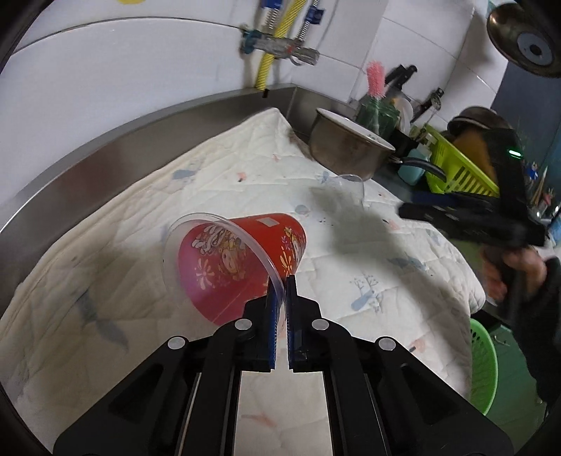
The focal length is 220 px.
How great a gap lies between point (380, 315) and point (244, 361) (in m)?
0.208

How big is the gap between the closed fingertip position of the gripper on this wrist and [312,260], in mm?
124

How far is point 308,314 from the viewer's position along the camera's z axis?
8.5 cm

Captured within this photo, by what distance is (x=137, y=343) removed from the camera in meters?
0.131

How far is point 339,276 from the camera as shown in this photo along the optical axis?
243 millimetres

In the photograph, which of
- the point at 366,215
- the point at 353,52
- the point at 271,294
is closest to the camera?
the point at 271,294

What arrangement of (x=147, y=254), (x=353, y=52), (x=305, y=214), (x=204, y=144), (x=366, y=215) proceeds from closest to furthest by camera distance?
1. (x=147, y=254)
2. (x=204, y=144)
3. (x=305, y=214)
4. (x=366, y=215)
5. (x=353, y=52)

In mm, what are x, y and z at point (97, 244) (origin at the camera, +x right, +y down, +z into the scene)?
(-169, 16, 142)

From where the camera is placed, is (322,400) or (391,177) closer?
(322,400)

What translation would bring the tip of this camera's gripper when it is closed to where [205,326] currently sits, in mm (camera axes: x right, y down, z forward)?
(-66, 51, 34)

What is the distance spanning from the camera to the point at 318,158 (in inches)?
16.34

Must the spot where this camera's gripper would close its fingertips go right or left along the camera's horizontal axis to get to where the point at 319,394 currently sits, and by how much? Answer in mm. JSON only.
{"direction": "right", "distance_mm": 33}

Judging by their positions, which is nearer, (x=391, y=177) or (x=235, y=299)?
(x=235, y=299)

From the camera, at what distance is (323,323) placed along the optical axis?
77 mm

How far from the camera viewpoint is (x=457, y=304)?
0.257 m

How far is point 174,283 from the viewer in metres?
0.150

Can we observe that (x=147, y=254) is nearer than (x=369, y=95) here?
Yes

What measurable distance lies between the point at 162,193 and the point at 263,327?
0.659 ft

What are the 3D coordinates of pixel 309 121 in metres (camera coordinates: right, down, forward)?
(0.071, -0.280, 0.527)

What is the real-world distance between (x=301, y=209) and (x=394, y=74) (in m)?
0.629

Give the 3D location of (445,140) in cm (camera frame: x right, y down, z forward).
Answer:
(38.6, -20.3, 37.3)

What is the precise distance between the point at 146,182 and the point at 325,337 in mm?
213

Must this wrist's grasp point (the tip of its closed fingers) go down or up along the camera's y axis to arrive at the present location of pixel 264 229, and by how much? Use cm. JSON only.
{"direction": "up", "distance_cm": 3.3}

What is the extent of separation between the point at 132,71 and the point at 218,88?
15.7cm

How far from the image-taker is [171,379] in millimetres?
46

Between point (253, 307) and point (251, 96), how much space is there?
0.338m

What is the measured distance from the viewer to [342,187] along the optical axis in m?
0.385
